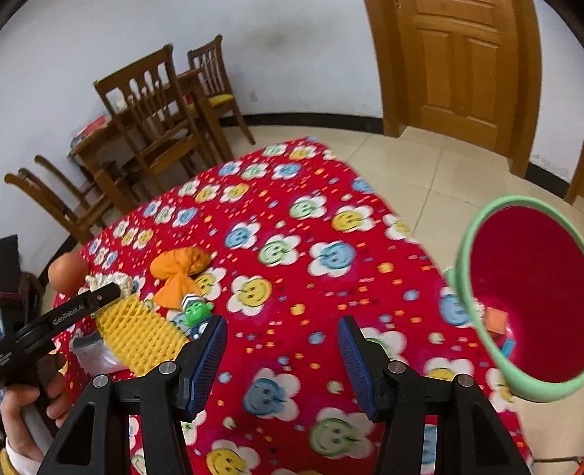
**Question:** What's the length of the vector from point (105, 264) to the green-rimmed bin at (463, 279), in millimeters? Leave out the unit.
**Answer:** 466

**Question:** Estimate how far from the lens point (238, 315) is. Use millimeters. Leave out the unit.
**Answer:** 182

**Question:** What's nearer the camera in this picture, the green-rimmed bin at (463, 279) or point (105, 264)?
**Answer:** green-rimmed bin at (463, 279)

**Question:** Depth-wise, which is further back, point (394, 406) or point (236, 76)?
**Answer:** point (236, 76)

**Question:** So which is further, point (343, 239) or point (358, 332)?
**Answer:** point (343, 239)

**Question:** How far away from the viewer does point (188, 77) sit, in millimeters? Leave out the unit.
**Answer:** 1031

